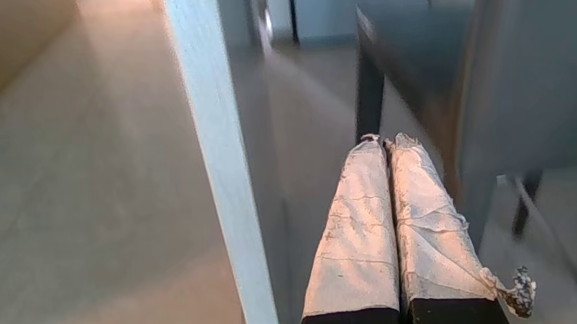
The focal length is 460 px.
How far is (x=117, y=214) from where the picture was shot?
1.316 m

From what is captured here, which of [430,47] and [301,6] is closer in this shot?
[430,47]

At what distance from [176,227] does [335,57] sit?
3.954ft

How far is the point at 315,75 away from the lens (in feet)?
6.468

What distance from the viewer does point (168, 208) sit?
4.299ft

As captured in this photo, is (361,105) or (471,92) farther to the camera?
(361,105)

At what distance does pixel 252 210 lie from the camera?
490mm

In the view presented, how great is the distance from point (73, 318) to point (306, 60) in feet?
4.782

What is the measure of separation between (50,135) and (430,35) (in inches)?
59.52

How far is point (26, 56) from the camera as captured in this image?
2264 millimetres

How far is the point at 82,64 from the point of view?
90.58 inches

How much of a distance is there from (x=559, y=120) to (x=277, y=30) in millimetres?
1966

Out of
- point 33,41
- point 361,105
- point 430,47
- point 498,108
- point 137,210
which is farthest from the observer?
point 33,41

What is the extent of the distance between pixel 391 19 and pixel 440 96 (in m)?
0.276

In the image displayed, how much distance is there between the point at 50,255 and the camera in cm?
119.8

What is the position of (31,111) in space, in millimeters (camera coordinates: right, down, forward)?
(-987, -195, 1904)

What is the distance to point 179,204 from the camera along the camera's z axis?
132.3 centimetres

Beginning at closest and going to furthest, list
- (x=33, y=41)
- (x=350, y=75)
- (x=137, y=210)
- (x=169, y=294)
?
(x=169, y=294) < (x=137, y=210) < (x=350, y=75) < (x=33, y=41)

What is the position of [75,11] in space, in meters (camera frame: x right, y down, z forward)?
(-1.241, -0.888, 2.875)

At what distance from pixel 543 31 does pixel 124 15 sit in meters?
2.968

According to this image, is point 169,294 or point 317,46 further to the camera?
point 317,46

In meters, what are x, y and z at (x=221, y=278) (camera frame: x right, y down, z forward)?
(-0.150, 0.271, 1.074)

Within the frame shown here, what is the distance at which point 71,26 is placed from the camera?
2.794m
